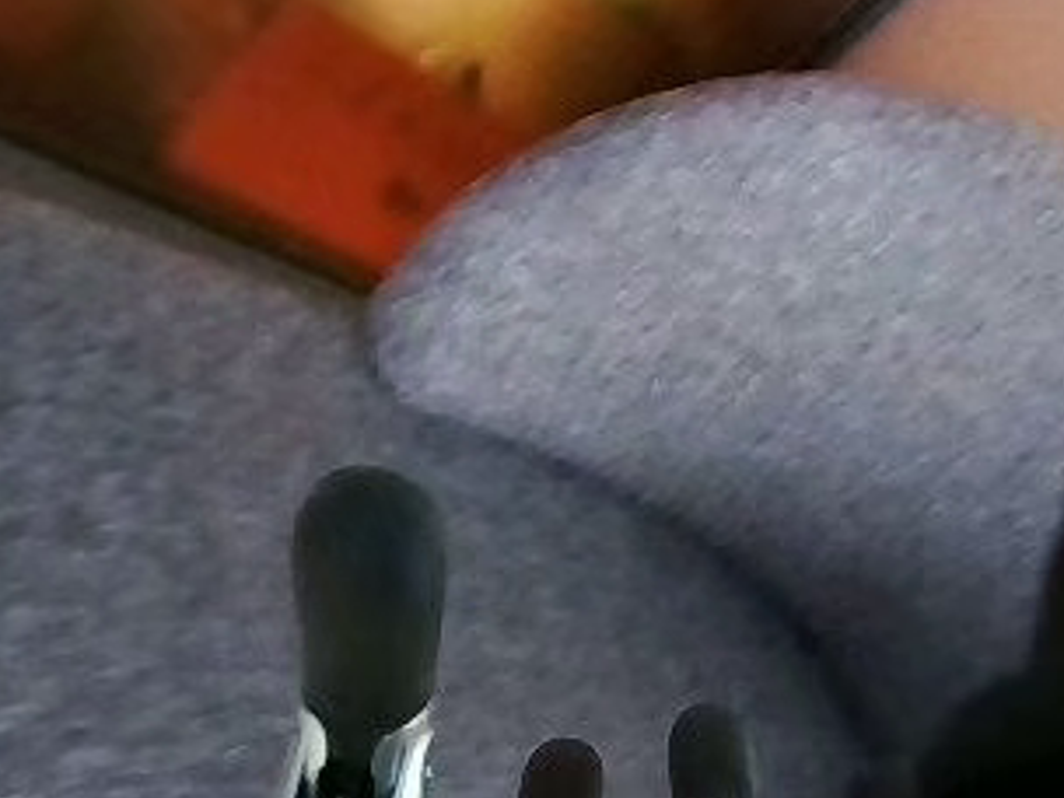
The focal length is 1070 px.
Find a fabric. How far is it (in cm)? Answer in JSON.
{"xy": [789, 306], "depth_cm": 57.2}
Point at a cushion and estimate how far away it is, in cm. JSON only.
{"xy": [120, 400], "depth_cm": 41.1}
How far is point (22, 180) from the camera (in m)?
0.91
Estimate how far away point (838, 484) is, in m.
0.66
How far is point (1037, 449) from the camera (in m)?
0.65
